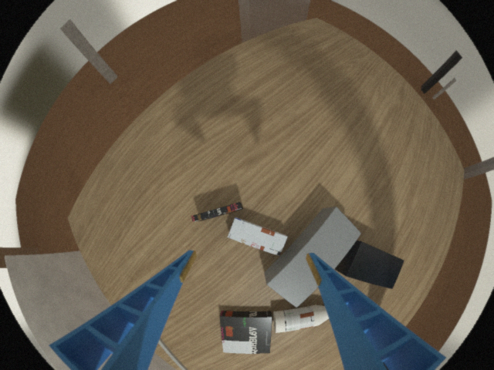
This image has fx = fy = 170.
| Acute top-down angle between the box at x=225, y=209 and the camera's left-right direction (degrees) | 17° |
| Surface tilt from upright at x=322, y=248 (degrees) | 90° |
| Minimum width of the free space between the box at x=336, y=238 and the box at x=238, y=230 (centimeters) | 0.9 cm |
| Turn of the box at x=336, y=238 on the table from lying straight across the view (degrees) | 46° |
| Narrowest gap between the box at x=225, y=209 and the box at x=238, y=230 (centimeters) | 1.0 cm |
